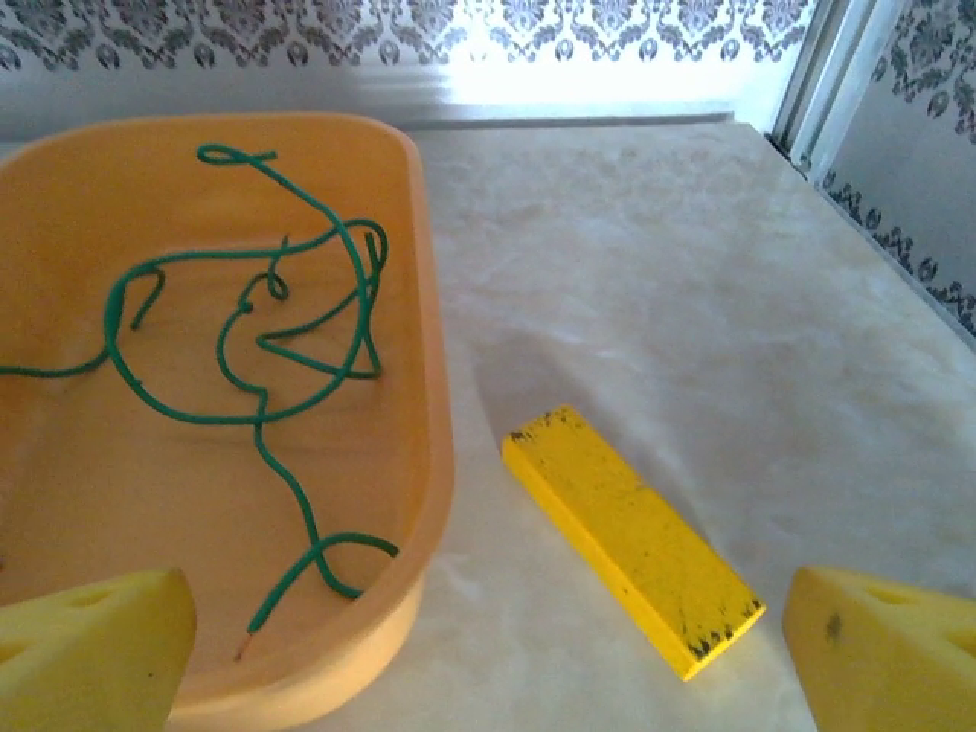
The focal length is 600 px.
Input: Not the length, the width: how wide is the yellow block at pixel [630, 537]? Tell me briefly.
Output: The yellow block at pixel [630, 537]: about 3.1 cm.
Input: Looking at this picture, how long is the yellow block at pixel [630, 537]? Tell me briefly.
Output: Around 9.0 cm, longest side.
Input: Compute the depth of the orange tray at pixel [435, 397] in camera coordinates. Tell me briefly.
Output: Maybe 14.8 cm.
